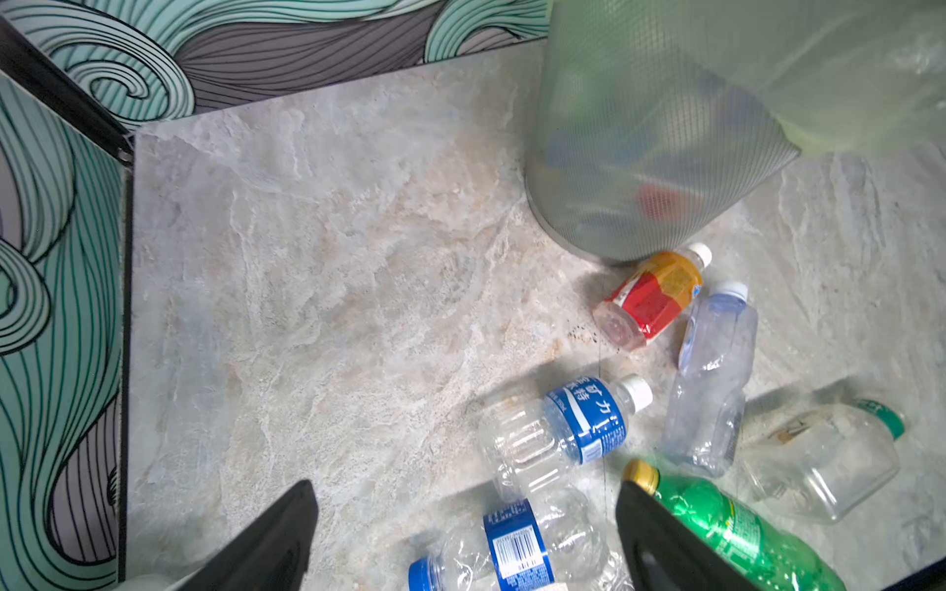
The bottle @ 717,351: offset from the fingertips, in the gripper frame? right by 9.7 inches, down by 4.0 inches and forward by 8.1 inches
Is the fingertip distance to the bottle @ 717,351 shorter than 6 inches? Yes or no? no
